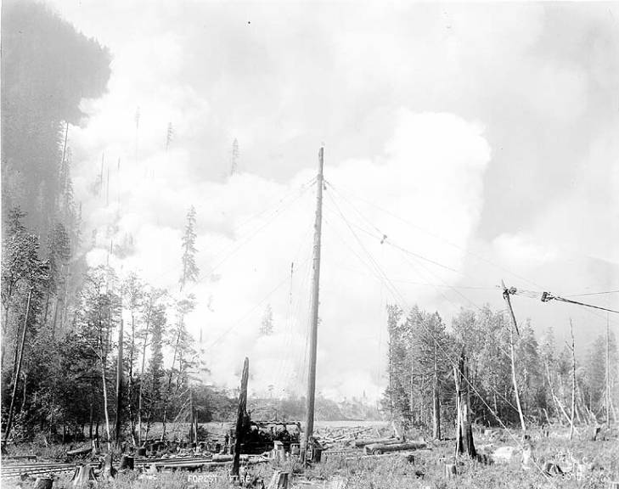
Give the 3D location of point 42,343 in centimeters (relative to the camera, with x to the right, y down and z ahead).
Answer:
(-1166, 431, 1917)

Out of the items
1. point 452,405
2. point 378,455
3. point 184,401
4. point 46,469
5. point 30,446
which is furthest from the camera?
point 452,405

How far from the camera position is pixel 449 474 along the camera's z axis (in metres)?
13.7

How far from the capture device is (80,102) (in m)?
21.1

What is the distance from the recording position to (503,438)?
3231 cm

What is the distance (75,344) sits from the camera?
851 inches

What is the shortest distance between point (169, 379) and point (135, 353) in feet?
11.4

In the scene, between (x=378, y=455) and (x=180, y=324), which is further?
(x=180, y=324)

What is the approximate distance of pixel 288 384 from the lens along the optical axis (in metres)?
54.9

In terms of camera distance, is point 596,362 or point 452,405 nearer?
point 452,405

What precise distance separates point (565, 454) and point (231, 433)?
1621cm

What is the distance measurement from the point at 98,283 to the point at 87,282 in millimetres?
649

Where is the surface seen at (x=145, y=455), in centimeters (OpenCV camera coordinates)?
(-774, 996, 2077)

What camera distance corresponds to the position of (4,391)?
55.5ft

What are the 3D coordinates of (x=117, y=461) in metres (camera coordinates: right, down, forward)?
(-8.02, 9.06, 18.38)

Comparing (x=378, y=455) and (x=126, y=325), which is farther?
(x=126, y=325)

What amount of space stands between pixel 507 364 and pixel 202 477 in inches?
1530

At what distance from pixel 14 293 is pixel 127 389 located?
524 inches

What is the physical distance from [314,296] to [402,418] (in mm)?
31315

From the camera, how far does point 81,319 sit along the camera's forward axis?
22.2 metres

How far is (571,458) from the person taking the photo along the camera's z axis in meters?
15.9

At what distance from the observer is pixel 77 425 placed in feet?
82.6

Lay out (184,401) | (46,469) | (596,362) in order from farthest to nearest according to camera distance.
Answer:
1. (596,362)
2. (184,401)
3. (46,469)
